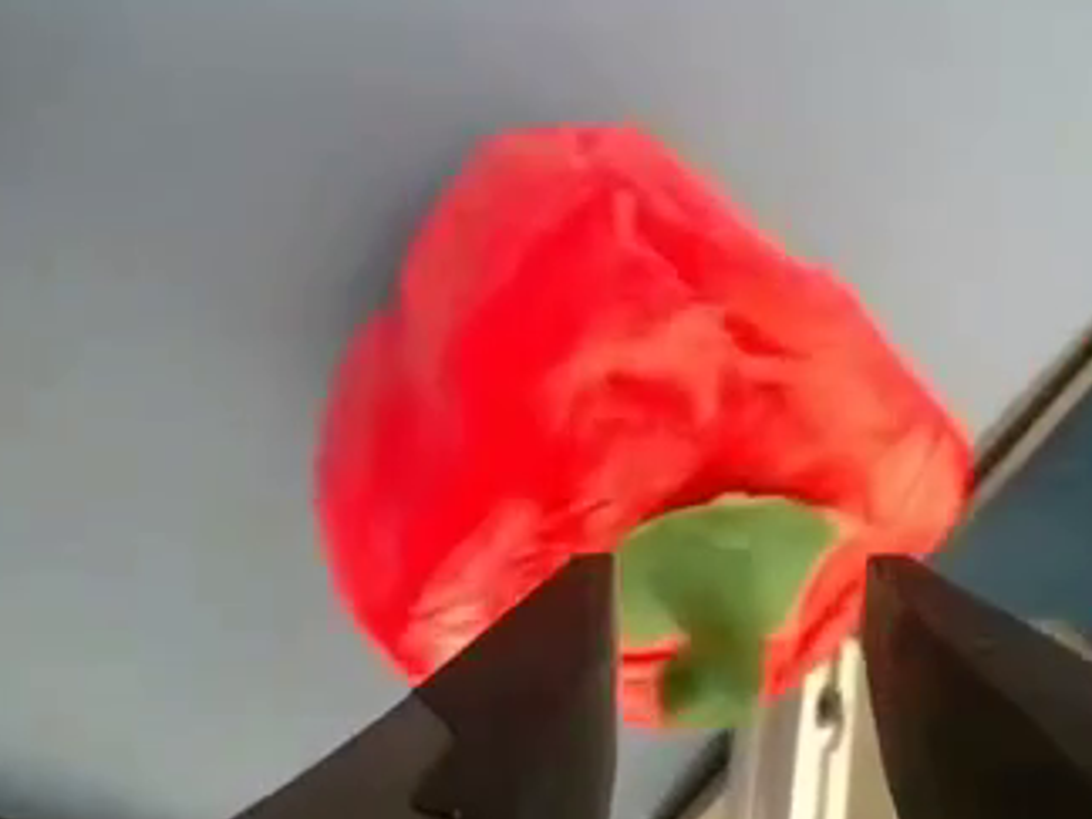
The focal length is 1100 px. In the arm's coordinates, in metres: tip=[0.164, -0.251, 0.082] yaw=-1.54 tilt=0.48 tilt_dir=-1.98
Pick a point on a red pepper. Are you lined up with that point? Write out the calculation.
Red pepper: at (594, 375)
Going straight down, the gripper lands at: (732, 605)
Error right in the image ≈ -0.008 m
Error up in the image ≈ 0.022 m
Image right, in the arm's axes = (cos(yaw), sin(yaw)) = (cos(-1.54), sin(-1.54)) = (0.031, -1.000)
Image up, in the arm's axes = (-sin(yaw), cos(yaw)) = (1.000, 0.031)
Move = error right × image right + error up × image up = -0.008 × (0.031, -1.000) + 0.022 × (1.000, 0.031) = (0.022, 0.009) m
Target = tip + move = (0.164, -0.251) + (0.022, 0.009) = (0.186, -0.242) m
Length of the move = √(0.022² + 0.009²) = 0.024 m
Lined up (within 0.02 m)? 0.024 ≥ 0.02, so no
